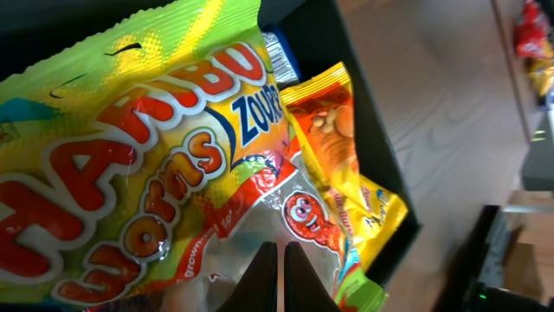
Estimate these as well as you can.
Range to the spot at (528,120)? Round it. 75 cm
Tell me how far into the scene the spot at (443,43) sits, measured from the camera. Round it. 45 cm
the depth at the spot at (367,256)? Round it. 17 cm
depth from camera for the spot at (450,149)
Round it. 43 cm
